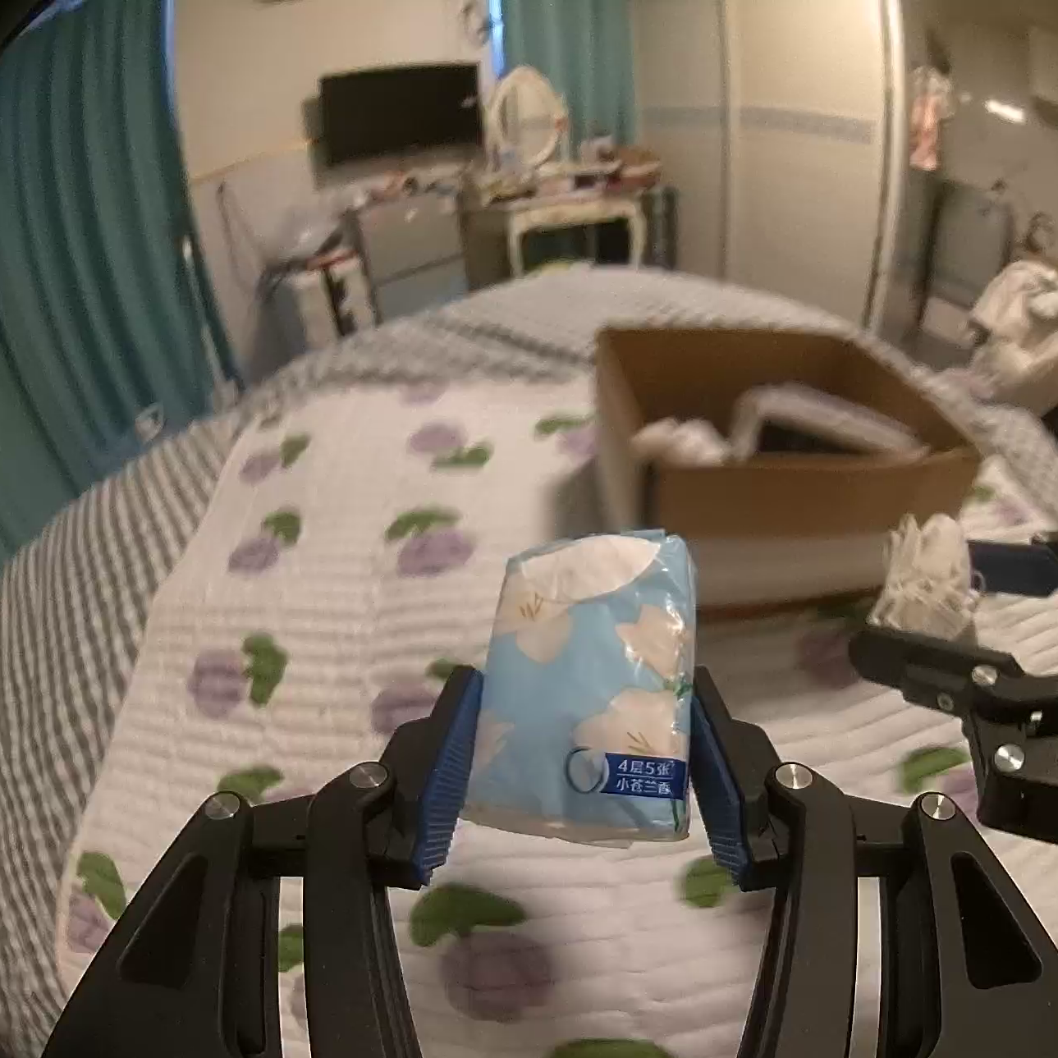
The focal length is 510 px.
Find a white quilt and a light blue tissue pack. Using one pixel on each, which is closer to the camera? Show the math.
White quilt: at (341, 565), depth ≈ 30.9 cm
Light blue tissue pack: at (583, 727), depth ≈ 9.6 cm
Comparison: 9.6 < 30.9
Answer: light blue tissue pack
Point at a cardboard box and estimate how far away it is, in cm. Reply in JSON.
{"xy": [779, 531], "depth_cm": 22.8}
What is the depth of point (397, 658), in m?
0.270
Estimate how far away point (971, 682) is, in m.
0.091
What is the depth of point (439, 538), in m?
0.324
